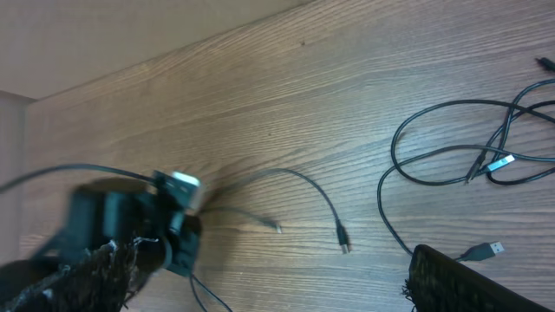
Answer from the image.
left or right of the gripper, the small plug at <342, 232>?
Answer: To line up with the small plug at <342, 232>, the gripper must shift right.
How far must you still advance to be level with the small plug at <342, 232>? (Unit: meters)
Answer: Along where the gripper points, the separation between its tips and the small plug at <342, 232> is 0.271 meters.
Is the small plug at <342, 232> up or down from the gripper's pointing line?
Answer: For pointing at the small plug at <342, 232>, the required vertical shift in the end effector's frame is down.
